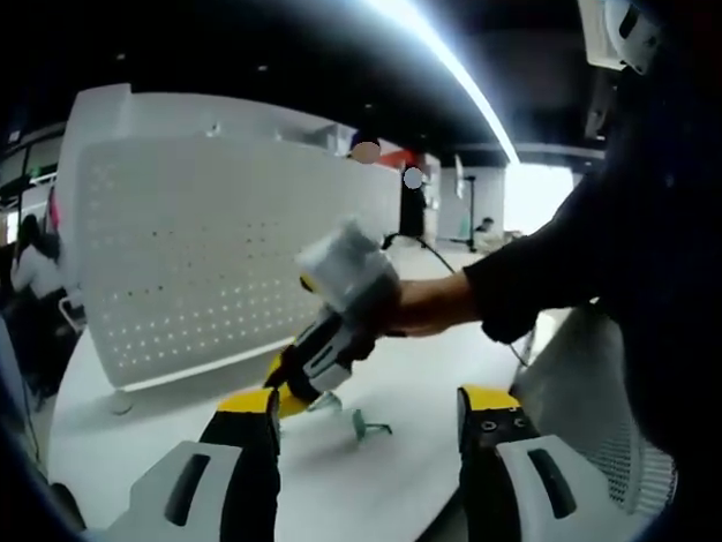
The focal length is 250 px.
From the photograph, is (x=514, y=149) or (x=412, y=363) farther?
(x=514, y=149)

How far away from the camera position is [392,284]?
0.211 metres

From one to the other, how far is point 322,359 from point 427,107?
3.817 metres

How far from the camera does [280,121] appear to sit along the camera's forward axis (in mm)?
2620

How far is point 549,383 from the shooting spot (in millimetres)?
243

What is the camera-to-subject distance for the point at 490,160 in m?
4.584

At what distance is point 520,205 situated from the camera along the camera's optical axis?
4.296 m

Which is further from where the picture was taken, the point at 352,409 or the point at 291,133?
the point at 291,133

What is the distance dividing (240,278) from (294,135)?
123.50 inches

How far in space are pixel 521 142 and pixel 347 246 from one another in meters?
5.335

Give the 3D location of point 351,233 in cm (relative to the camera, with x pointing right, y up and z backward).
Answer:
(-0.7, 2.8, -18.3)

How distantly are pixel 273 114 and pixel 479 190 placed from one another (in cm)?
441.3

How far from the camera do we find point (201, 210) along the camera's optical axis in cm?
29.5

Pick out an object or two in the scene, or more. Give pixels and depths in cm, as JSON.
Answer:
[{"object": "white perforated plate", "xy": [224, 254], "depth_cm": 33.6}, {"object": "hook", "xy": [367, 427], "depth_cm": 25.3}]

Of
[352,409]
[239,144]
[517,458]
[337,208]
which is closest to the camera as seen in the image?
[517,458]

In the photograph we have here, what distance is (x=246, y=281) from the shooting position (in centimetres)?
37.3

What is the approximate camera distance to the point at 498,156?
14.582 ft

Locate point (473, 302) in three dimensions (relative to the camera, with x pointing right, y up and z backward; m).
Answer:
(0.112, -0.031, -0.224)
